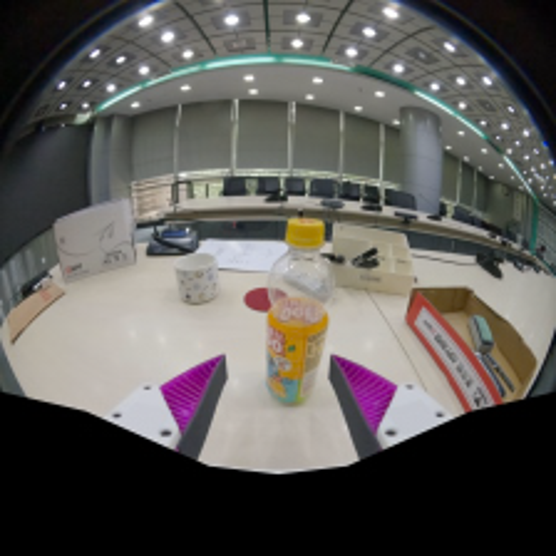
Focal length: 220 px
I want to know how far pixel x=341, y=98 is from the camera. In m, please. Just the number.
3.35

How far into the scene is pixel x=256, y=438, counting from the camera (m)? Just the number.
0.19

What's the range from the camera to pixel x=162, y=279 (m)? Just the number.
0.53

